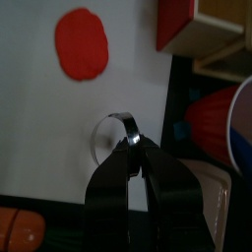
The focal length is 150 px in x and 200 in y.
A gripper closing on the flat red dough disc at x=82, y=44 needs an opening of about seven centimetres.
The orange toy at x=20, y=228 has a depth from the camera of nineteen centimetres.
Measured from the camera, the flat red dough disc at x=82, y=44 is twenty-two centimetres away.
